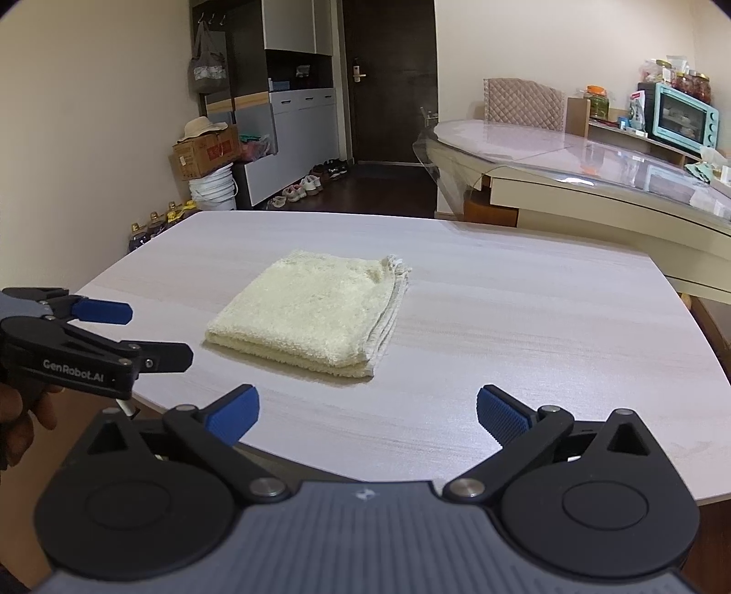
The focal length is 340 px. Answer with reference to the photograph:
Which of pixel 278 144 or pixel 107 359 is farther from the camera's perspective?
pixel 278 144

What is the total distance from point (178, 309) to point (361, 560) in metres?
0.357

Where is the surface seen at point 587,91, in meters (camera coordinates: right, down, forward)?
(1.132, -1.108, 1.208)

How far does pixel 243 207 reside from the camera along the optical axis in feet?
7.364

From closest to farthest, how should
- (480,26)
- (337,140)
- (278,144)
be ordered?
(480,26) < (278,144) < (337,140)

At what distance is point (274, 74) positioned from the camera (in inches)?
90.68

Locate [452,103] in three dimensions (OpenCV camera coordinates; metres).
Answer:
(0.473, -1.130, 1.606)

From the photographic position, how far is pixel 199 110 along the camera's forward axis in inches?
74.00

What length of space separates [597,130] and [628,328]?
1.644 meters

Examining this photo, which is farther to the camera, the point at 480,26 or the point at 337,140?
the point at 337,140

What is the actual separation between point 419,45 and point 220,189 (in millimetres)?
2330

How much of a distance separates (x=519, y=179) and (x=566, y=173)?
0.073m

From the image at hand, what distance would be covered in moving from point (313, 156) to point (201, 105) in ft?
3.947

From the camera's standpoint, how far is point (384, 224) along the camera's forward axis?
1.567ft

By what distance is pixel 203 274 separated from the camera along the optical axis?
0.389m

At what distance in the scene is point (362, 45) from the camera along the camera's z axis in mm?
2693

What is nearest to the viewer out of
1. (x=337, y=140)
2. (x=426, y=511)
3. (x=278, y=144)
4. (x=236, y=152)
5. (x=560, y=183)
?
(x=426, y=511)

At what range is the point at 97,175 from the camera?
129.4cm

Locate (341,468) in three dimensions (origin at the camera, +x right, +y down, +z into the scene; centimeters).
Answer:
(-1.6, 9.5, 18.4)

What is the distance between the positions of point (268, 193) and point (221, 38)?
53.40 inches

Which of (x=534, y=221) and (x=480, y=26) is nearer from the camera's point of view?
(x=534, y=221)

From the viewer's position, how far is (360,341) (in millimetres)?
241

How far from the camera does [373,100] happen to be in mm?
3017
